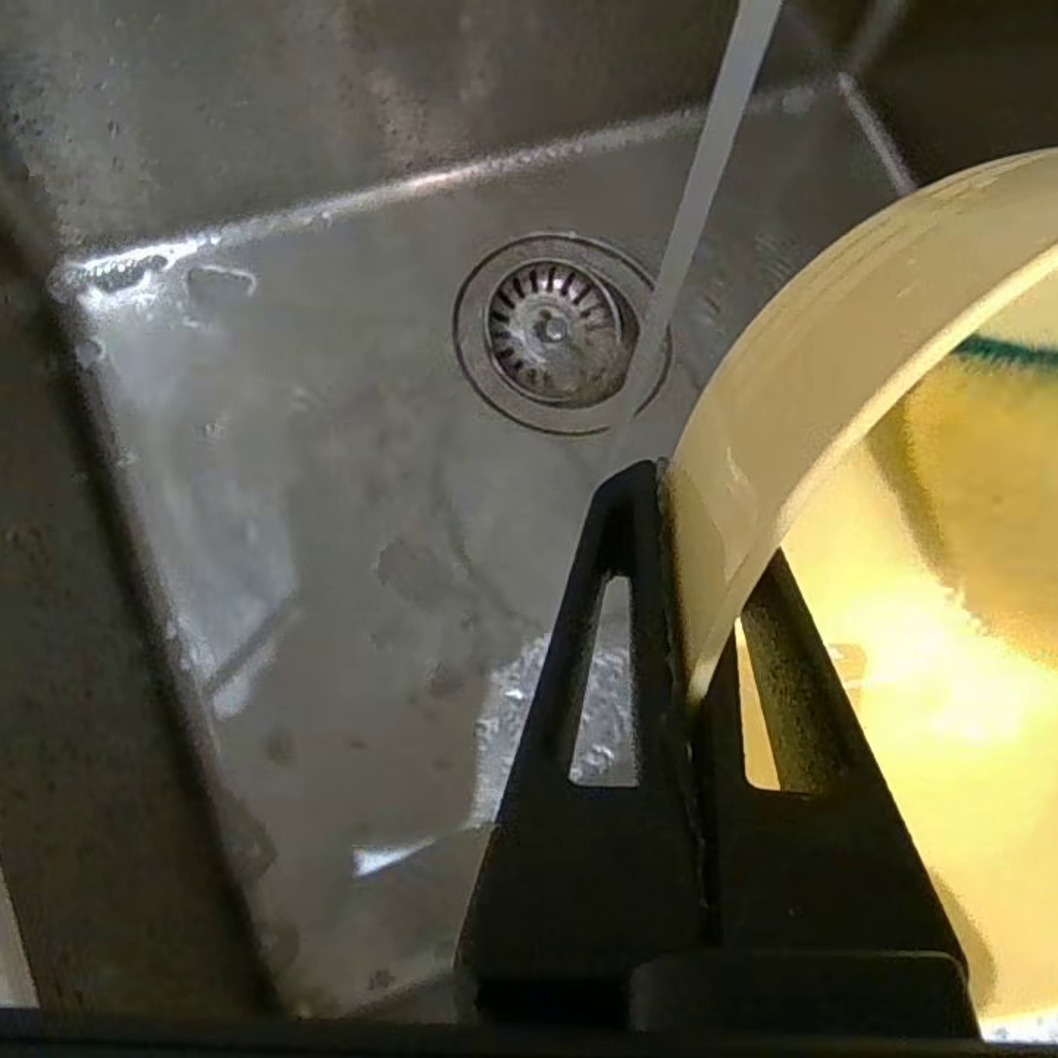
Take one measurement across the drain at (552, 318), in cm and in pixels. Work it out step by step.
Physical span ≈ 11.4 cm
Opposite edges: (530, 237), (585, 434)
Span in pixels = √((585 - 530)² + (434 - 237)²) = 205 px
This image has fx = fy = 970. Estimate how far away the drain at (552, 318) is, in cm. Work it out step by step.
Distance = focal length × physical span / span in pixels = 970 × 11.4 / 205 = 53.9 cm
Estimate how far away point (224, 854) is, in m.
0.408
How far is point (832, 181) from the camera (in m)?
0.567
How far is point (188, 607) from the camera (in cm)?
44.3
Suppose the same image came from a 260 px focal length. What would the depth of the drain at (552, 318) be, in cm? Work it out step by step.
Distance = focal length × physical span / span in pixels = 260 × 11.4 / 205 = 14.5 cm
